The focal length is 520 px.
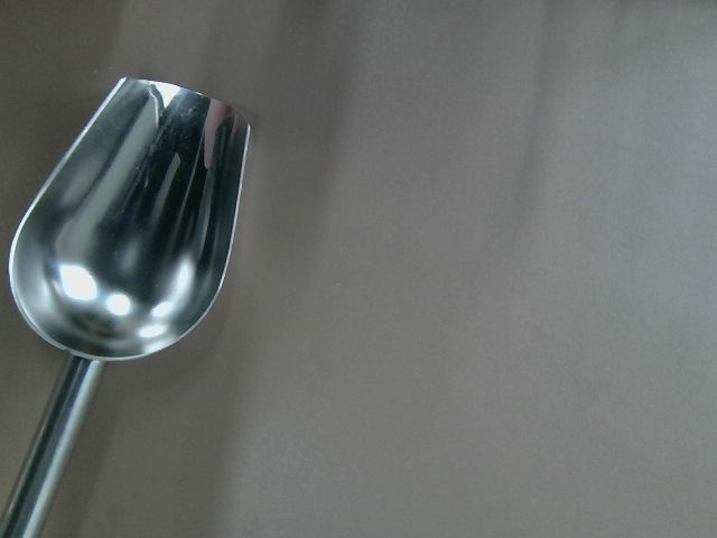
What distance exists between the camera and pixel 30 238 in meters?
0.241

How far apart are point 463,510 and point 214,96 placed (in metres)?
0.276

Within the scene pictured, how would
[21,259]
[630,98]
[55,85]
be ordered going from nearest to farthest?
[21,259] → [55,85] → [630,98]

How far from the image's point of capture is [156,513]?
28.9 centimetres

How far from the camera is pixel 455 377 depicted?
11.88 inches

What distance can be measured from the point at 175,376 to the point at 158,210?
94 millimetres

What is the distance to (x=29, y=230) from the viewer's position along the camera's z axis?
24.2 centimetres

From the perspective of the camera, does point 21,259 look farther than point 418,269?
No

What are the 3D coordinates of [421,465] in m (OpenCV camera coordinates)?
(0.036, 0.115, 0.301)

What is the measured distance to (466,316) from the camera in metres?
0.302

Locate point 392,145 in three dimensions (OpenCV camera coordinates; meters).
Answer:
(0.019, -0.070, 0.297)

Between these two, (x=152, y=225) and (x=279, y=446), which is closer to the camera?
(x=152, y=225)

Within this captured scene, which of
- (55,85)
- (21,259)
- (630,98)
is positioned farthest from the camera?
(630,98)

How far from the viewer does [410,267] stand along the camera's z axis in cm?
29.9

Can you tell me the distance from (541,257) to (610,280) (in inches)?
1.74

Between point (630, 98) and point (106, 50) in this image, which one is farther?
point (630, 98)

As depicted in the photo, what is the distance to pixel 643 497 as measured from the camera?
1.021 feet

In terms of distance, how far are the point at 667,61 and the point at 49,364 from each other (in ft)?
1.299

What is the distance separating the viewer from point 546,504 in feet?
1.006

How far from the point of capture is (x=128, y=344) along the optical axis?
0.819 feet

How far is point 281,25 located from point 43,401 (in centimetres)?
24.6

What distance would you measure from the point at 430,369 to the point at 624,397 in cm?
11.9

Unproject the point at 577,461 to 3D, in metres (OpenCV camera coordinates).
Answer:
(0.129, 0.115, 0.308)
